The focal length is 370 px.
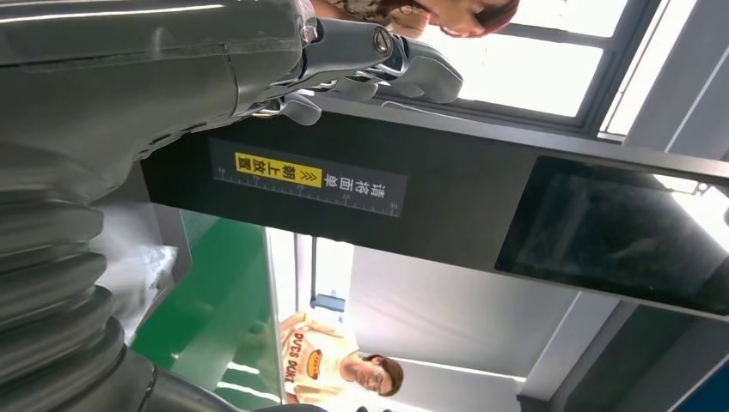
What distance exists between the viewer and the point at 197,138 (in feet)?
0.824

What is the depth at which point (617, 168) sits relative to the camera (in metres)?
0.200
